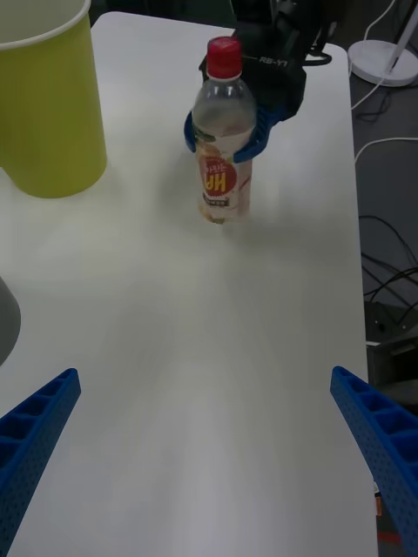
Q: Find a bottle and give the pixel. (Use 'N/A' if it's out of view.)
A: (225, 144)
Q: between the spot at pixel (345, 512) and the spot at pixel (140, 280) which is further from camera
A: spot at pixel (140, 280)
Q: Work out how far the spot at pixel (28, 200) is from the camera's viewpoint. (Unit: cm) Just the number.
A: 52.3
